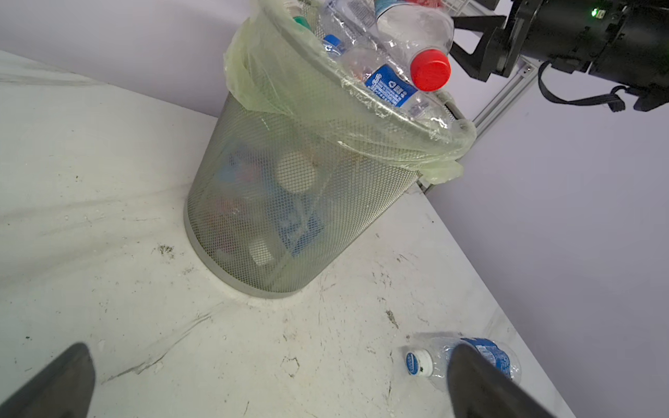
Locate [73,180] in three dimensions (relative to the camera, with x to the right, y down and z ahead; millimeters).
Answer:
(-319, -30, 383)

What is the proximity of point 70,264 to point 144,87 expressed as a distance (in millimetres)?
372

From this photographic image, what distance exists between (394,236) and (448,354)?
0.793 ft

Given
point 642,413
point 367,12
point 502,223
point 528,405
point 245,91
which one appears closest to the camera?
point 528,405

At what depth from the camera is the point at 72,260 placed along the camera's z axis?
33.3 centimetres

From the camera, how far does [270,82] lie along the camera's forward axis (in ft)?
0.97

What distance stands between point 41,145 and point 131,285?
21.3 cm

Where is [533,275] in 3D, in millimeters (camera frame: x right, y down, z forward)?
(415, 127, 864)

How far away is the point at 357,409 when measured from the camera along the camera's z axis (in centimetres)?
44.6

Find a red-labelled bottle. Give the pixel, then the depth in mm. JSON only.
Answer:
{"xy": [411, 13], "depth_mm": 336}

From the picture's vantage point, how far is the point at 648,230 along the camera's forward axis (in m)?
0.73

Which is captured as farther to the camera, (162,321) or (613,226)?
(613,226)

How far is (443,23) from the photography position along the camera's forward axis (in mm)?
335

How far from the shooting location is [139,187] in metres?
0.44

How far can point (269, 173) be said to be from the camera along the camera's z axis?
0.35 metres

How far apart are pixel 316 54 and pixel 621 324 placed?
76.7cm

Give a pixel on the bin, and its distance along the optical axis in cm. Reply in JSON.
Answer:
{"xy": [297, 209], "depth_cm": 36.4}

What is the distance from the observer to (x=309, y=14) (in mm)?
433

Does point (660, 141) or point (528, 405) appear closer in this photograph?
point (528, 405)
